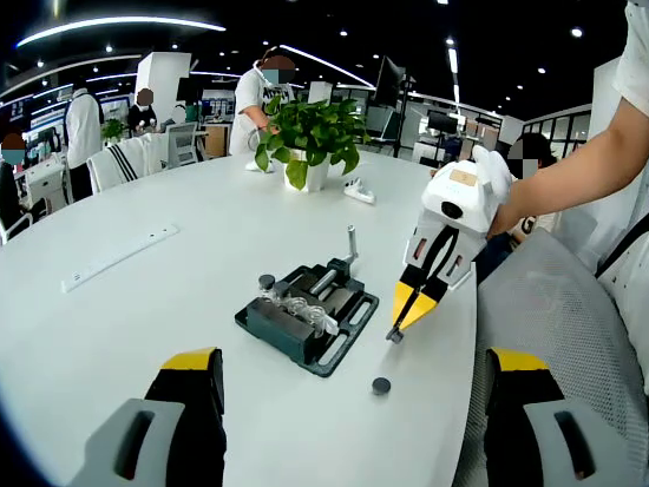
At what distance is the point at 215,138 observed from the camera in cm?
431.2

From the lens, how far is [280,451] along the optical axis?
15.7cm

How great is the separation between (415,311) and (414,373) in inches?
3.01

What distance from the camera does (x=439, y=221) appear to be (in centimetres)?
25.5

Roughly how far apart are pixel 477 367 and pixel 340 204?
53.9 centimetres

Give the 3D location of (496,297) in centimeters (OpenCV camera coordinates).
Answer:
(27.7, 8.9, 33.0)

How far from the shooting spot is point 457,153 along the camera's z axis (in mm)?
3822

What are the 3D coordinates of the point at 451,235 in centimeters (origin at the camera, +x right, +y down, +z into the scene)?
(14.3, -1.0, 25.7)

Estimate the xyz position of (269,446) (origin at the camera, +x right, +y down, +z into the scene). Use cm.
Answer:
(-5.3, 17.5, 16.0)

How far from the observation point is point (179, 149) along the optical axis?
2560 millimetres

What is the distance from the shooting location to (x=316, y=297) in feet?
0.982

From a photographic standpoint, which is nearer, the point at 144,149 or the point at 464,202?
the point at 464,202

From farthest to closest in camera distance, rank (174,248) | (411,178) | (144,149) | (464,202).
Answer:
1. (411,178)
2. (144,149)
3. (174,248)
4. (464,202)

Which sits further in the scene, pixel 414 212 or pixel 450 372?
pixel 414 212

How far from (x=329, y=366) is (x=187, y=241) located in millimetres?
367

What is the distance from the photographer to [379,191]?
86.2cm

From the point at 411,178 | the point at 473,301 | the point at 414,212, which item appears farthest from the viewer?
the point at 411,178

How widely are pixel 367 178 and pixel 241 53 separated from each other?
5668mm

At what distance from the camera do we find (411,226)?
61.1 cm

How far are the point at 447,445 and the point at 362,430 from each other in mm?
87

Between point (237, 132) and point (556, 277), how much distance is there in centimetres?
175.2

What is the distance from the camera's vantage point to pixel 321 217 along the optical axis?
0.600m

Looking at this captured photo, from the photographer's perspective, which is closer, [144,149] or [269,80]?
[144,149]
